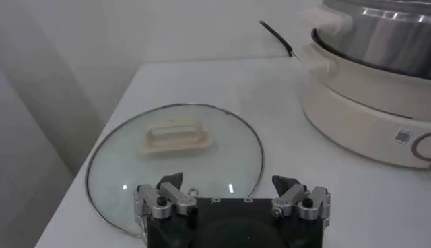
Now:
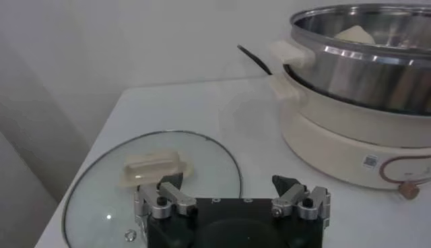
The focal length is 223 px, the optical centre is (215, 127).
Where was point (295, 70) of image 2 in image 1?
[325, 40]
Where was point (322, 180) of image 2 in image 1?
[347, 156]
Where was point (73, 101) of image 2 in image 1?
[92, 75]
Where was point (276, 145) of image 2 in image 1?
[298, 122]
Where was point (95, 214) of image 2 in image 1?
[118, 177]
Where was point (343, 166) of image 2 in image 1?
[371, 141]
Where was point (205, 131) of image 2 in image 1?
[224, 105]
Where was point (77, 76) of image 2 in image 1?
[96, 49]
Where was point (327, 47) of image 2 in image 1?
[366, 9]
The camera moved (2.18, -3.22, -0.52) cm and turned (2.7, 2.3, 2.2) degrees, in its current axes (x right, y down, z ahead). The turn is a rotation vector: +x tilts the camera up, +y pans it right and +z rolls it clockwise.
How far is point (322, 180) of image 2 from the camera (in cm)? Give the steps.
In image 1: (347, 156)
Lens distortion: small
Without the rotation = (347, 156) rotated by (-2.7, -2.3, -2.2) degrees = (337, 161)
Shift in y = 161 − 180 = -19 px
Pixels from centre = 161 − 127 = 34 px
Depth = (focal length × move down − pixels from centre × move ahead) / shift = (223 × (-3.22) − 34 × (-0.52)) / (-19) = (-718.06 − (-17.68)) / (-19) = -700.38 / (-19) = 36.9 cm
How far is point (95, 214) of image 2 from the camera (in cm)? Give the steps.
In image 1: (118, 177)
Lens distortion: small
Without the rotation = (118, 177) rotated by (-2.7, -2.3, -2.2) degrees = (108, 193)
Shift in y = 193 − 214 = -21 px
Pixels from centre = 193 − 127 = 66 px
Depth = (focal length × move down − pixels from centre × move ahead) / shift = (223 × (-3.22) − 66 × (-0.52)) / (-21) = (-718.06 − (-34.32)) / (-21) = -683.74 / (-21) = 32.6 cm
